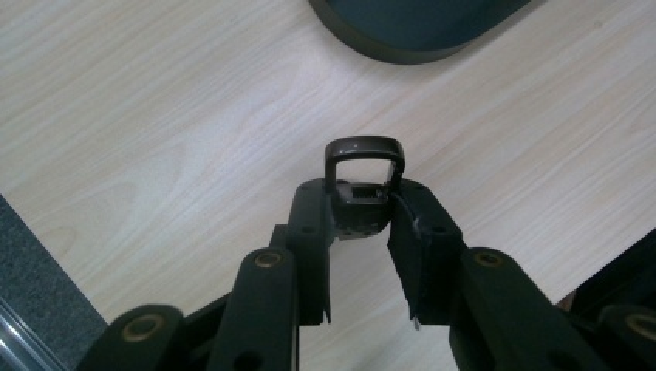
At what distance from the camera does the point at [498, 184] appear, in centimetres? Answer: approximately 24 cm
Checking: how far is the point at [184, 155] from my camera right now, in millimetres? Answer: approximately 224 mm
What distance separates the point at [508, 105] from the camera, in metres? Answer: approximately 0.24 m
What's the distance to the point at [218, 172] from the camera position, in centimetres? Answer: approximately 23 cm
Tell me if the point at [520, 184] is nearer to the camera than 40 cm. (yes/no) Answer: yes
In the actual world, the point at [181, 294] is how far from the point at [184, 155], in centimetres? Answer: approximately 9 cm
